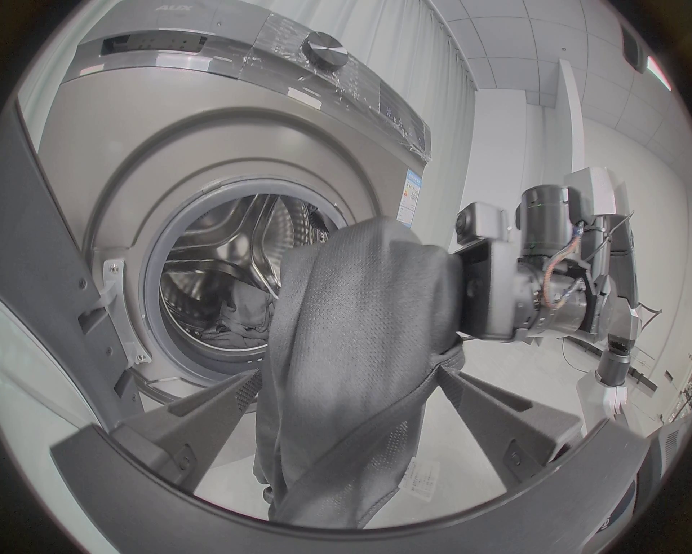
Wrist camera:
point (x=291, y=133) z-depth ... 180 mm
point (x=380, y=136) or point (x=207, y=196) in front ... point (x=207, y=196)
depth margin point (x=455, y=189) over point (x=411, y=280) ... 1720 mm
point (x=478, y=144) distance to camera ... 1764 mm
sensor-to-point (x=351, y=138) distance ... 221 mm
